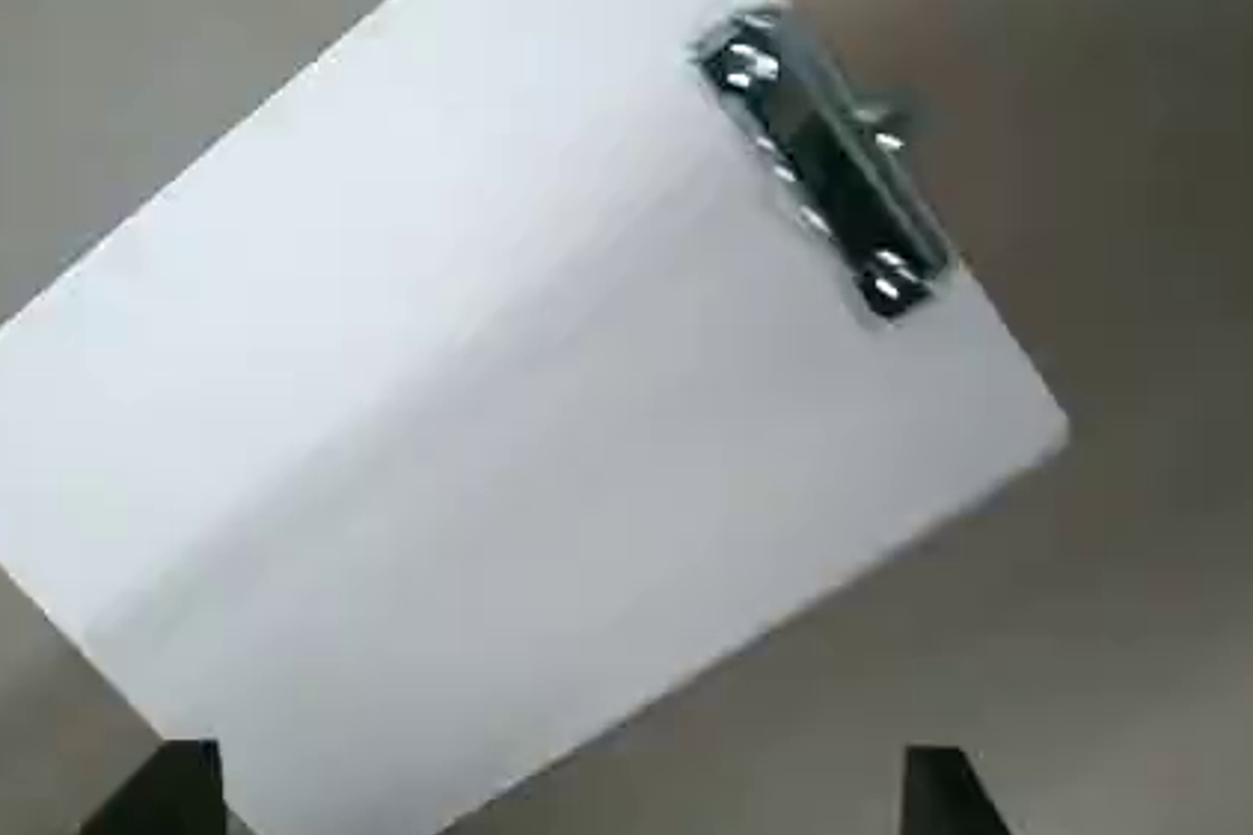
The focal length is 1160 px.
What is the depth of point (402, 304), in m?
0.350
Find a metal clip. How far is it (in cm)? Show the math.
Location: (835, 147)
Edges: (746, 14), (932, 286)
Size in the image = √((932 - 746)² + (286 - 14)²) = 330 px
Real size ≈ 9.5 cm
Distance = focal length × real size / size in the image = 1160 × 9.5 / 330 = 33.4 cm
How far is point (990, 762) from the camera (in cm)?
38.8
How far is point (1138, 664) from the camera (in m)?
0.374
